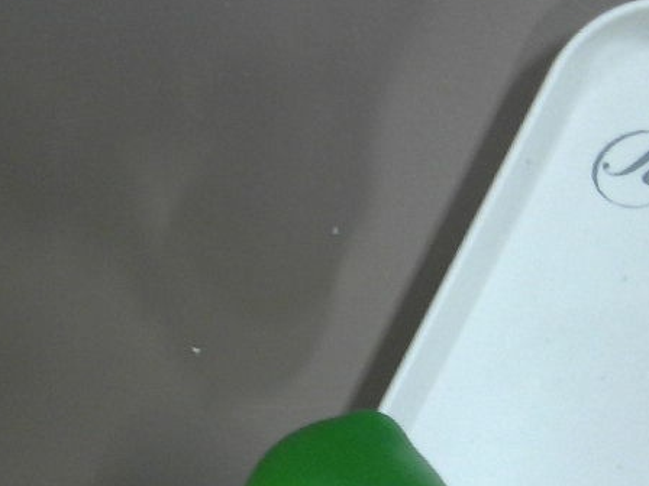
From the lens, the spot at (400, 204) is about 22 centimetres away.
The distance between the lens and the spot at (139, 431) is 23 centimetres.
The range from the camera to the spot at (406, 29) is 21 centimetres.
